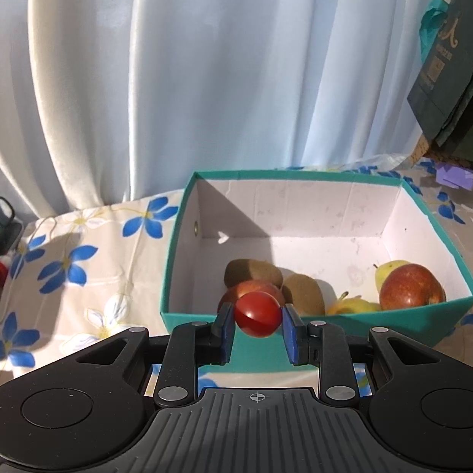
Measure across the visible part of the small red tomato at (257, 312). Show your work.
Physical span ≈ 2.4 cm
Edge pixels: (257, 291), (257, 337)
Apparent span = 337 − 291 = 46 px
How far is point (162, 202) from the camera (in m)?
0.466
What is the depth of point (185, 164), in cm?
47.5
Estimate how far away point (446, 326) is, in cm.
23.1
